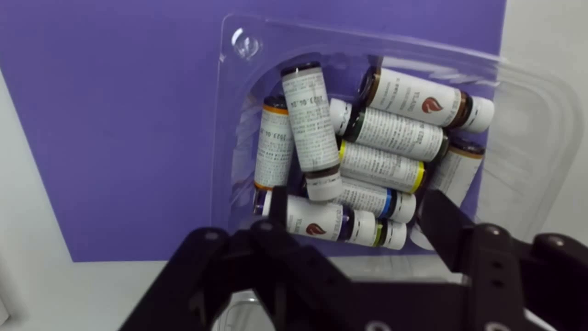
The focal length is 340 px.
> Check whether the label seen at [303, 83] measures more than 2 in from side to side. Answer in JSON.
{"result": false}
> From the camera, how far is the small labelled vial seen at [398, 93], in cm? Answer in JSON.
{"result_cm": 19.1}
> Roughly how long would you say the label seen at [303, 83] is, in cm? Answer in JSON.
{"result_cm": 5.4}
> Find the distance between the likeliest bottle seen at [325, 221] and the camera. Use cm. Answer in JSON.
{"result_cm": 20.9}
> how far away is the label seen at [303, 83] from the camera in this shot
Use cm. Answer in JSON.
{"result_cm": 17.8}
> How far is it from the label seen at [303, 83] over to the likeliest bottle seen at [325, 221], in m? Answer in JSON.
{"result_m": 0.085}
